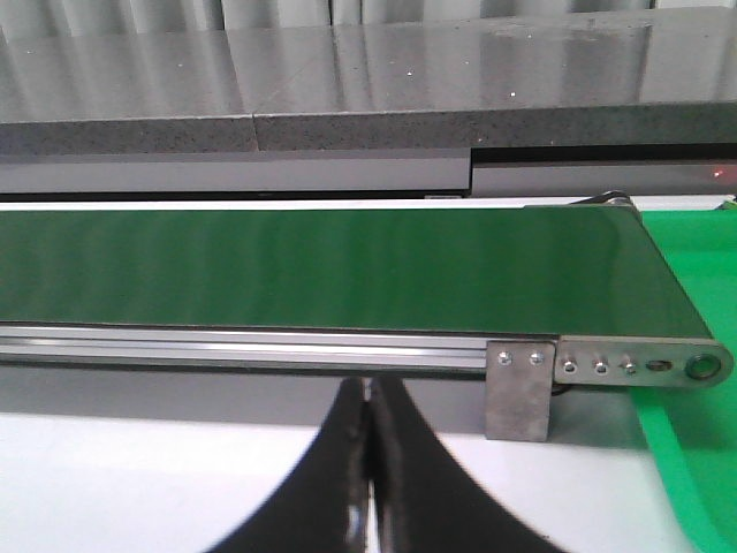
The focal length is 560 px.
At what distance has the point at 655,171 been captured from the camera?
0.572 meters

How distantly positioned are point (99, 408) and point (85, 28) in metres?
1.111

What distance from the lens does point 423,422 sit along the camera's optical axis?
3.66 inches

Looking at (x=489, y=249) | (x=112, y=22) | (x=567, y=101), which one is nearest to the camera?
(x=489, y=249)

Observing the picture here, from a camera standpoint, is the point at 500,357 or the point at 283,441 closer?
the point at 500,357

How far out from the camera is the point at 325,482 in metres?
0.076

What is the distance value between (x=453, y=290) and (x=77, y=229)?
0.297m

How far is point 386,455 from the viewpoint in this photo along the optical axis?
0.084 metres

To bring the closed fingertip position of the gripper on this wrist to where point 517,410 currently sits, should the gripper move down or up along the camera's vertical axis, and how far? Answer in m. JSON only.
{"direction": "down", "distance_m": 0.047}

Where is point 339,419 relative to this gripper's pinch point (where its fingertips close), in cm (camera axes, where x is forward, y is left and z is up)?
(-2.4, 0.6, 0.6)

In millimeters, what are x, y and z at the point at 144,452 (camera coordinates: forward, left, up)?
(335, 135, -111)

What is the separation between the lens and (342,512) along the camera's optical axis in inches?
2.71

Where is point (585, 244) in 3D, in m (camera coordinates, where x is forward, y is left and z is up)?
(0.360, -0.135, 0.013)

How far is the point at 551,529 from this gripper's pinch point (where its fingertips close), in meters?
0.200

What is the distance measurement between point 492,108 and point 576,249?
0.236 meters

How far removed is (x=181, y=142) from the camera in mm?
602

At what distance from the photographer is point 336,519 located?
0.067 metres

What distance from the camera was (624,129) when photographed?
0.536m

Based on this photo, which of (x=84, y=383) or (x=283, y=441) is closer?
(x=283, y=441)

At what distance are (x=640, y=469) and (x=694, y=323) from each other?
3.20 inches

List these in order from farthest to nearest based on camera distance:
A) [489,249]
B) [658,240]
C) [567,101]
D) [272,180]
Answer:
[272,180] > [567,101] > [658,240] > [489,249]

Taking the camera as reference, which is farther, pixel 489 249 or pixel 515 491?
pixel 489 249

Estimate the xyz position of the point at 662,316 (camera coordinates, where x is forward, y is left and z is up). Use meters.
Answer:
(0.292, -0.149, -0.027)

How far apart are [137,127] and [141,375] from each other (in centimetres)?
31.4

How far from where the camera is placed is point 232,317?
0.321 metres

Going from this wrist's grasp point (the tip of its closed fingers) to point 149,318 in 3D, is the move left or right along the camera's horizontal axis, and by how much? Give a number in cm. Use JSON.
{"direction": "left", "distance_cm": 13.0}

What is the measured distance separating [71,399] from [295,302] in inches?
6.94
